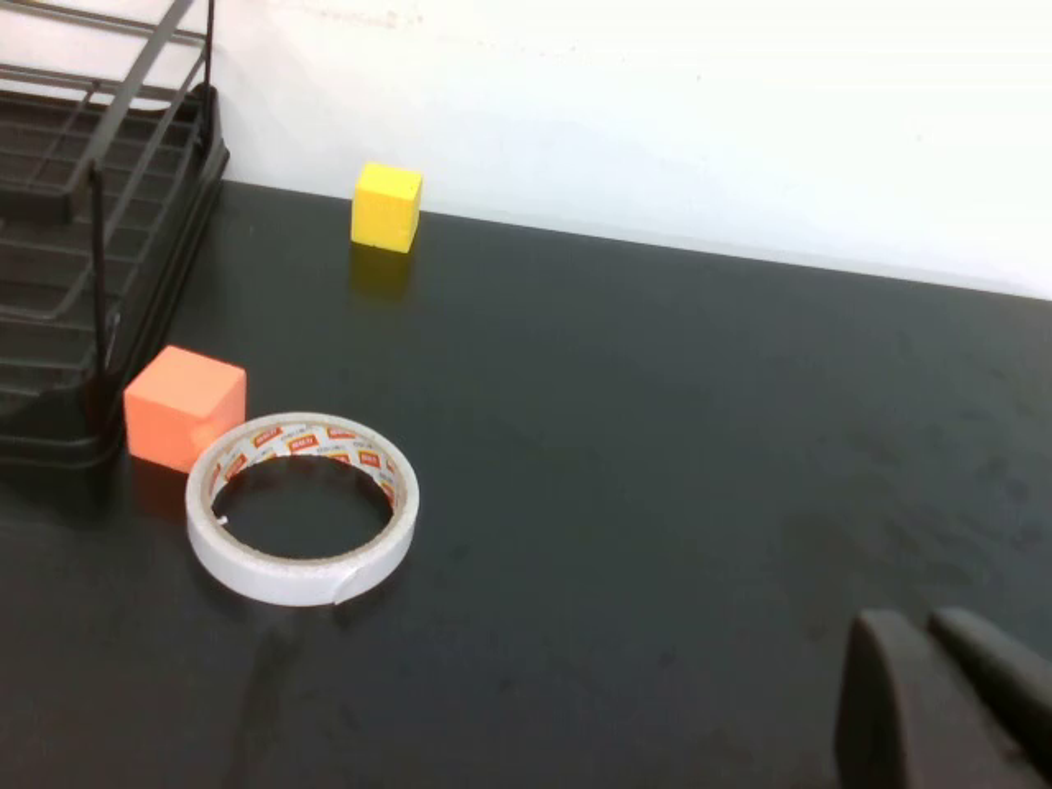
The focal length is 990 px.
measured depth of the orange cube at [186, 405] (m):
0.418
the tape roll at [301, 507] vs the yellow cube at [387, 206] nearer:
tape roll
required jaw opening for the yellow cube at [387, 206] (m):
0.039
